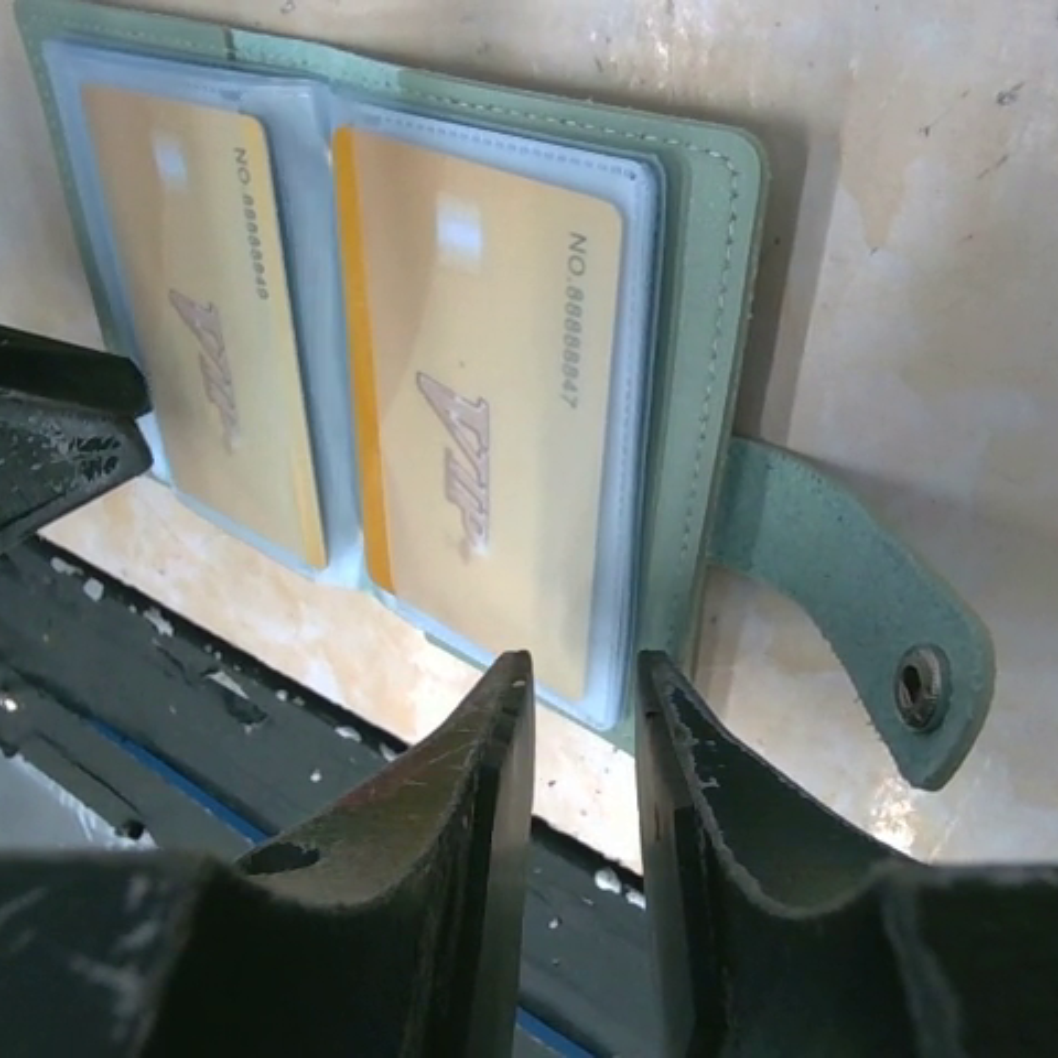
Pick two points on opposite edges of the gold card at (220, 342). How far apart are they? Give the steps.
True size ~ 8.3 cm
Edge pixels: (170, 100), (260, 536)
Size in pixels = sqrt((260 - 170)**2 + (536 - 100)**2) = 445 px
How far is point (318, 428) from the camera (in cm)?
17.4
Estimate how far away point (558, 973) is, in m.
0.221
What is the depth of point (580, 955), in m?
0.214
